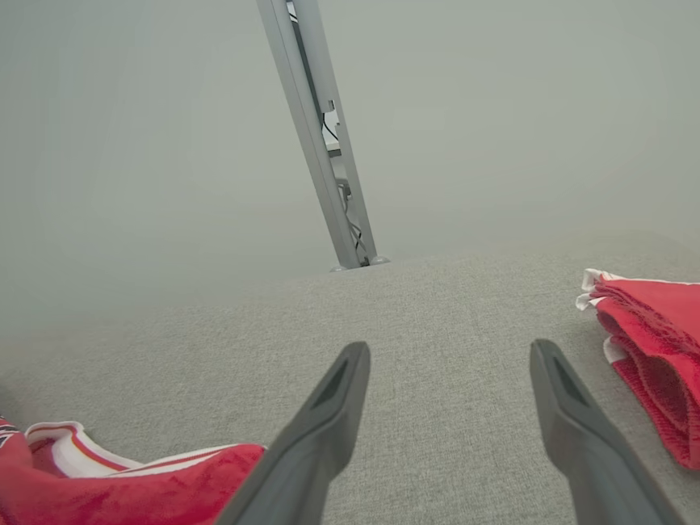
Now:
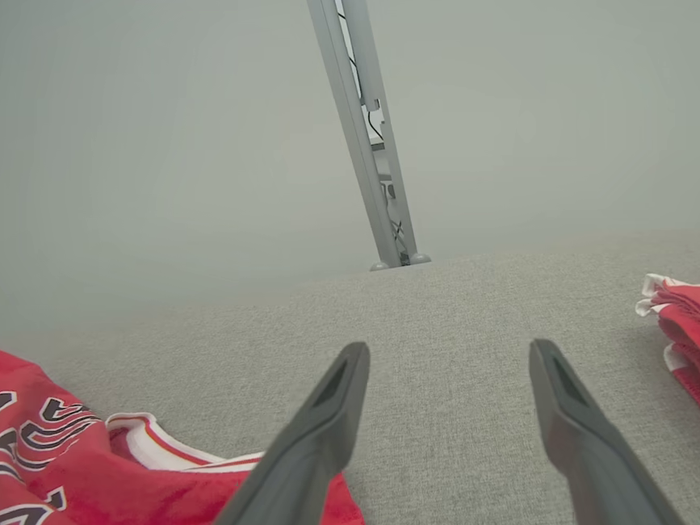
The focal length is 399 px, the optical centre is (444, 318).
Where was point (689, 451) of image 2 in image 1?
[625, 440]
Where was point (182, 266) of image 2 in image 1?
[130, 272]
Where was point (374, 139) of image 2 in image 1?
[330, 144]
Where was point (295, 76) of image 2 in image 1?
[246, 76]
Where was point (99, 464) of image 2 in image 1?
[11, 475]
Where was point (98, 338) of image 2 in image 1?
[30, 346]
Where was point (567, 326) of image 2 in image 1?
[513, 323]
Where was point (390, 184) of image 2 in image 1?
[346, 187]
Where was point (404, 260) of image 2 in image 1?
[365, 264]
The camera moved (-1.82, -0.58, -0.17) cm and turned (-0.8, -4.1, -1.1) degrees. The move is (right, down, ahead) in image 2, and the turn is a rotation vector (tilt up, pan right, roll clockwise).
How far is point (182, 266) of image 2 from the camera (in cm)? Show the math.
Same point in image 1: (130, 272)
Lens distortion: small
With the camera's turn undone = (130, 272) rotated by (0.8, 4.1, 1.1) degrees = (174, 263)
Parallax in x = 174 − 182 = -8 px, too small to triangulate
Depth ≈ 71.5 cm
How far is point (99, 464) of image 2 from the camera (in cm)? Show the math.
Same point in image 1: (11, 475)
Lens distortion: too large to triangulate
Depth ≈ 18.5 cm
